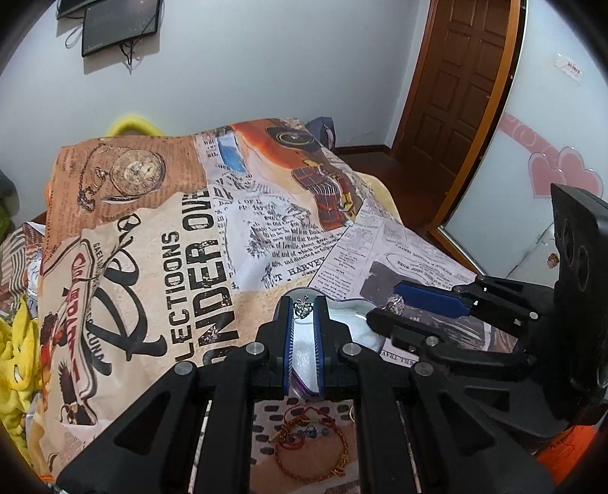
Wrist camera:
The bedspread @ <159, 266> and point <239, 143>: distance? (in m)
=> Roughly 0.465 m.
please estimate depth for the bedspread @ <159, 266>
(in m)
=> I'd estimate 0.229 m.
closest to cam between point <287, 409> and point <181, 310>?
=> Point <287, 409> is closer to the camera.
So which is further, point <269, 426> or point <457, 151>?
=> Point <457, 151> is the more distant one.
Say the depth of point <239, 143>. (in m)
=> Depth: 0.581 m.
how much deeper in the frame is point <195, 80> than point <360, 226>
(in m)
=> It's 0.552 m deeper.
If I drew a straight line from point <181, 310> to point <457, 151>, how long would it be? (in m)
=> ~1.958 m
